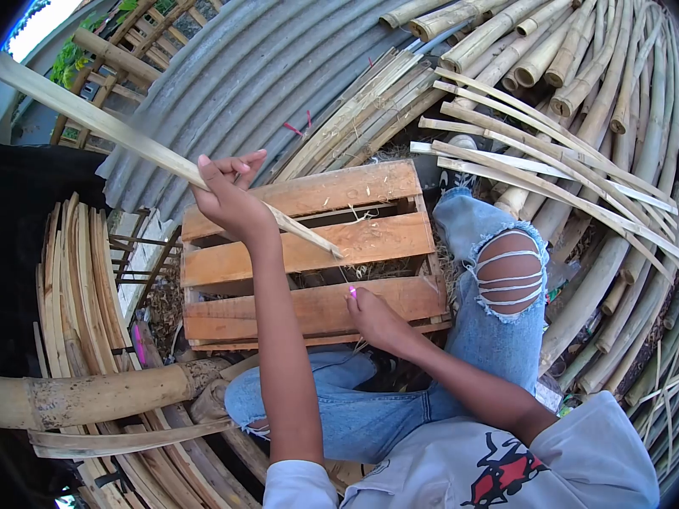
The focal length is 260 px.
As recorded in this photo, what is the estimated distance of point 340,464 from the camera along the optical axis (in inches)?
20.08

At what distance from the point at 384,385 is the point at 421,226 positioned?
605mm

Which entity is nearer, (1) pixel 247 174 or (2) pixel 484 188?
(1) pixel 247 174

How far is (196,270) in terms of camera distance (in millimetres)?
564

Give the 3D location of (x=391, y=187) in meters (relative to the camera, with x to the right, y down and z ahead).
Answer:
(0.108, -0.139, 0.523)

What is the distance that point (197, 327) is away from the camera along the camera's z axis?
0.52 meters

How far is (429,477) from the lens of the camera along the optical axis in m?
0.21

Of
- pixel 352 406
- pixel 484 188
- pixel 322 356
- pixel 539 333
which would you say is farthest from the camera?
pixel 484 188

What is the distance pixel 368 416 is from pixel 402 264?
1.676 feet

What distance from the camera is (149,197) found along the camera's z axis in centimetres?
72.9

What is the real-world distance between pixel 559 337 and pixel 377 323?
0.47m

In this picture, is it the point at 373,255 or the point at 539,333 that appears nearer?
the point at 539,333

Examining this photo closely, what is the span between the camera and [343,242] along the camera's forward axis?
20.34 inches

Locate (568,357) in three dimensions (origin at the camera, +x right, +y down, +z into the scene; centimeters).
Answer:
(82.2, 38.1, 61.1)

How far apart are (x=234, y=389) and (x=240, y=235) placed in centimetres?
31.3

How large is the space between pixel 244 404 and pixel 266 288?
0.26m

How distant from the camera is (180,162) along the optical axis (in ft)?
0.71

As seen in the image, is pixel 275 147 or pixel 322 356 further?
pixel 275 147

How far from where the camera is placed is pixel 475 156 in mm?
494

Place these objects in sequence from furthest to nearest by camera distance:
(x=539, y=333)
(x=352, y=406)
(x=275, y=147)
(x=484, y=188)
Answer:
1. (x=275, y=147)
2. (x=484, y=188)
3. (x=352, y=406)
4. (x=539, y=333)

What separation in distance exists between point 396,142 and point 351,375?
2.656 feet

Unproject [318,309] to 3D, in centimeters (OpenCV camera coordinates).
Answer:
(-4.0, 10.4, 49.2)

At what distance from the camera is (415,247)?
0.49 metres
